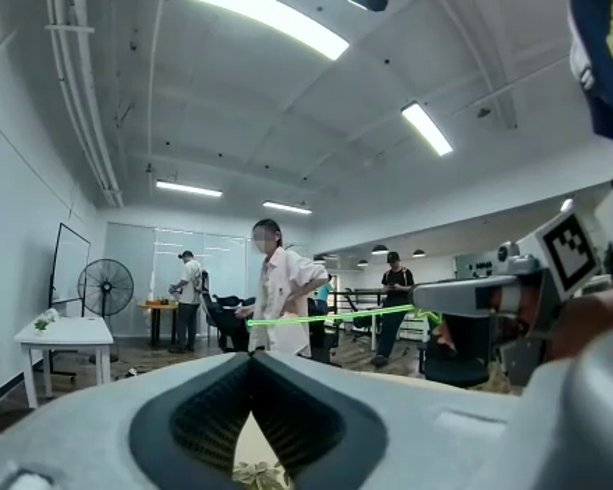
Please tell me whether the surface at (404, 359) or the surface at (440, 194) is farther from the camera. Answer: the surface at (440, 194)
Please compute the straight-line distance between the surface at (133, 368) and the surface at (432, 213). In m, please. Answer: roughly 5.99 m
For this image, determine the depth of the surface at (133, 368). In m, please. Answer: roughly 1.81 m
